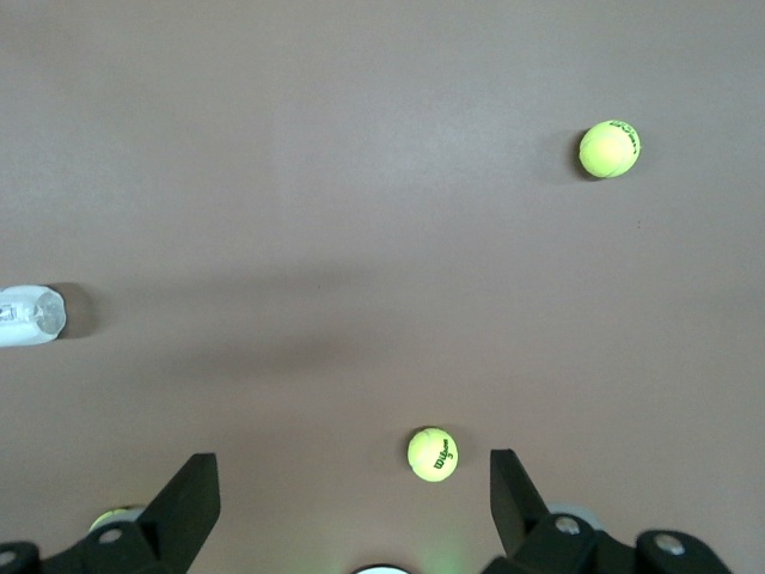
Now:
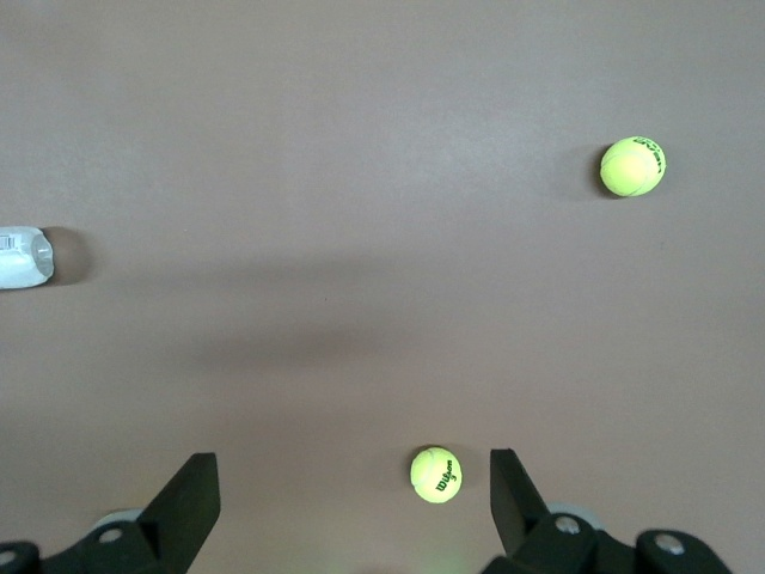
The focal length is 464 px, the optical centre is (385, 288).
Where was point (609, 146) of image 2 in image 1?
[586, 130]
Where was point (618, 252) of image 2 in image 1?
[599, 232]
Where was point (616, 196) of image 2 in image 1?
[594, 178]
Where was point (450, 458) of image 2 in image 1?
[445, 437]
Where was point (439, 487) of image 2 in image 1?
[436, 465]
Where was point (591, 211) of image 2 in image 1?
[571, 193]
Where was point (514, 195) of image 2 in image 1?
[498, 180]
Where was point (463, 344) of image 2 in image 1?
[454, 327]
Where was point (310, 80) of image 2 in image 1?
[297, 73]
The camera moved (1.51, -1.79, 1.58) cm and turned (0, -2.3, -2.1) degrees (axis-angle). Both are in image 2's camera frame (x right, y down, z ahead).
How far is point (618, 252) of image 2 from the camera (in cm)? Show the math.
In image 1: (599, 232)
Lens distortion: small
With the camera's turn undone = (599, 232) rotated by (0, 2.3, 2.1) degrees = (624, 239)
Disparity in y = 239 - 252 = -13 px
Pixels from centre = 239 - 288 = -49 px
Depth = (focal length * move down - pixels from centre * move ahead) / disparity = (464 * (-1.79) - (-49) * 1.58) / (-13) = (-830.56 - (-77.42)) / (-13) = -753.14 / (-13) = 57.9 cm
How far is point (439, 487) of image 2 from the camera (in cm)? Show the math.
In image 1: (436, 465)
Lens distortion: small
With the camera's turn undone = (436, 465) rotated by (0, 2.3, 2.1) degrees = (448, 468)
Disparity in y = 468 - 487 = -19 px
Pixels from centre = 468 - 288 = 180 px
Depth = (focal length * move down - pixels from centre * move ahead) / disparity = (464 * (-1.79) - 180 * 1.58) / (-19) = (-830.56 - 284.4) / (-19) = -1114.96 / (-19) = 58.7 cm
